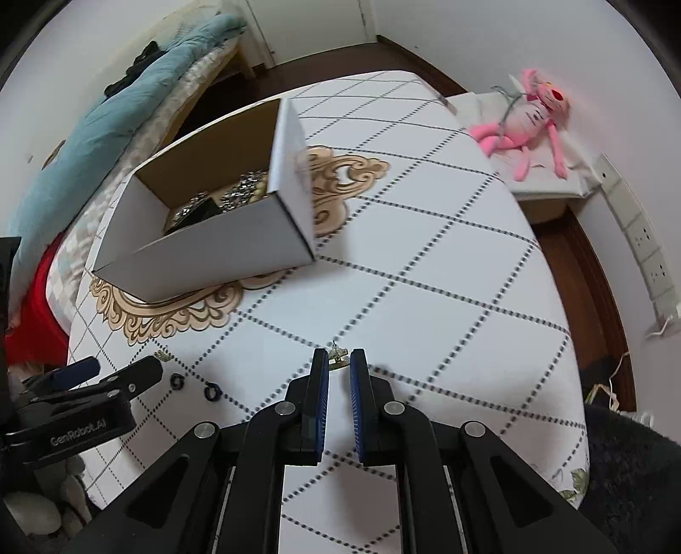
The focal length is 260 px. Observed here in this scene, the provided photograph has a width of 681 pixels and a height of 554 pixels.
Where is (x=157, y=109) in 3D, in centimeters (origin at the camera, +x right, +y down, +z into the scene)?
(-53.4, -53.1, 49.7)

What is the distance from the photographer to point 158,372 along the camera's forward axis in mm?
133

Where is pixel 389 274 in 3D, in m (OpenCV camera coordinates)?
(0.032, -0.010, 0.163)

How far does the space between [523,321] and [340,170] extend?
181 mm

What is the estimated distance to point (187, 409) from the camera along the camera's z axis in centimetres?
15.5

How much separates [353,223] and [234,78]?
232.0cm

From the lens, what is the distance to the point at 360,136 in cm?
22.2

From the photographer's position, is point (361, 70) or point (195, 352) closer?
point (195, 352)

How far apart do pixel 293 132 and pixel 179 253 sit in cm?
11.3

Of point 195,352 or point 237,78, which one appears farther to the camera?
point 237,78

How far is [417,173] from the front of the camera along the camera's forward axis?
0.190 m

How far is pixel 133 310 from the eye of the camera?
0.674ft

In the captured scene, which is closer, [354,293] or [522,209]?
[354,293]

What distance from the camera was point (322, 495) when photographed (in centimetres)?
11.8

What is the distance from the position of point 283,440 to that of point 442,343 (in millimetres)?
107

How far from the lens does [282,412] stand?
0.071m

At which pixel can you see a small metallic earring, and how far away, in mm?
[337,357], 150 mm

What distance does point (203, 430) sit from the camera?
0.059 m
